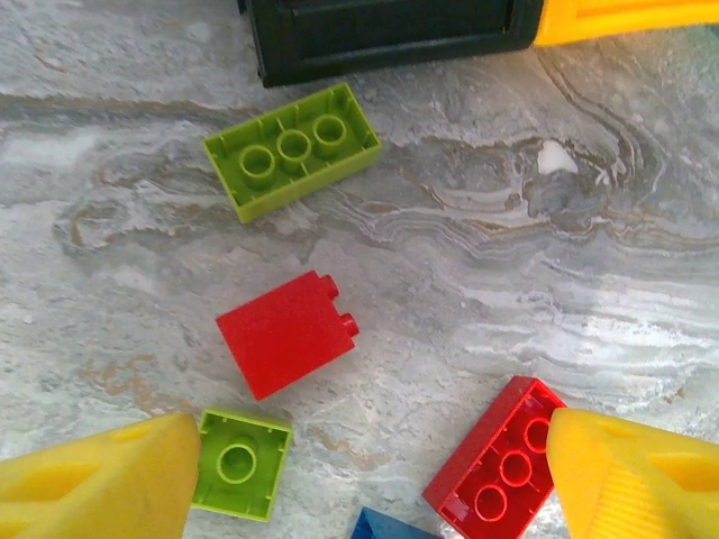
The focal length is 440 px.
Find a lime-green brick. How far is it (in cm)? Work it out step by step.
Position in the image: (285, 154)
Opposite edges: (222, 182), (366, 116)
Size in pixels = √((366 - 222)² + (182 - 116)²) = 158 px
Physical size ≈ 6.4 cm
Depth = focal length · physical size / size in pixels = 440 · 6.4 / 158 = 17.8 cm
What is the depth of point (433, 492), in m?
0.174
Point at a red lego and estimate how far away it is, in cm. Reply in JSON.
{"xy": [492, 485], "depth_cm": 16.4}
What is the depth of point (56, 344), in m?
0.168
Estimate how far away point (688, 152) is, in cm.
23.4
